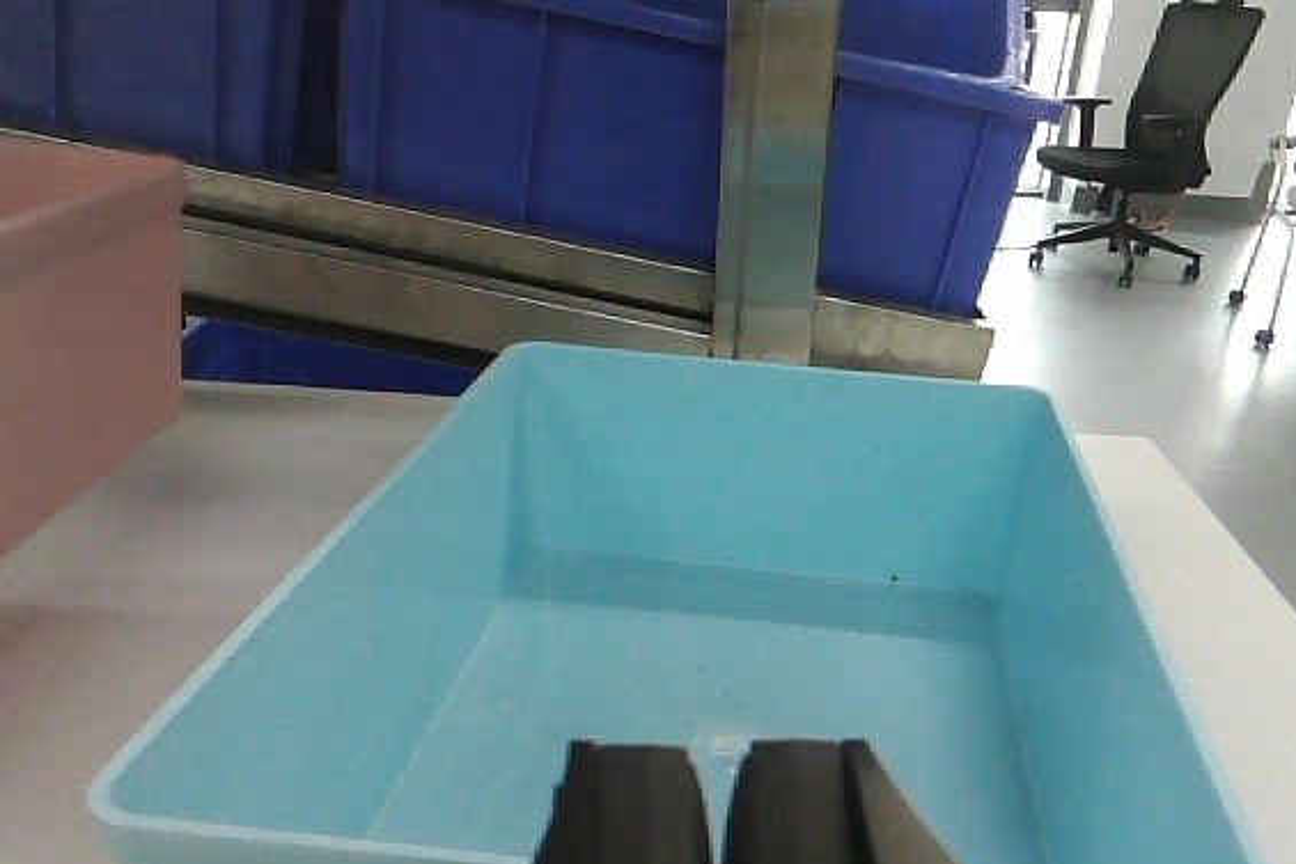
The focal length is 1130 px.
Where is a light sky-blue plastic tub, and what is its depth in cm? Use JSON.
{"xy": [705, 555], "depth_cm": 53.6}
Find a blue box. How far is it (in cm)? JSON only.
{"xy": [186, 79], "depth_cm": 72.8}
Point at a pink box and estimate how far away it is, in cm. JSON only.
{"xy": [88, 216], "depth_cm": 41.3}
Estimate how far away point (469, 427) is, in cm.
44.5
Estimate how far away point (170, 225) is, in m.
0.49
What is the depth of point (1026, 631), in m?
0.45
